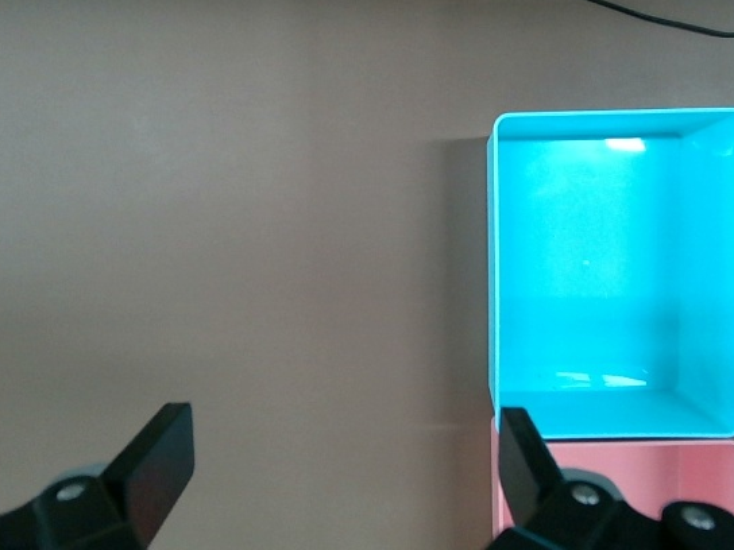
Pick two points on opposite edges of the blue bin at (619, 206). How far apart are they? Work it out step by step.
Physical size ≈ 32.4 cm
Edge pixels: (618, 111), (618, 437)
Size in the image = 437 − 111 = 326 px
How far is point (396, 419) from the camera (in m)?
0.622
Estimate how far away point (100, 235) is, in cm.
62.1
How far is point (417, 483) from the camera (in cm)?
62.5
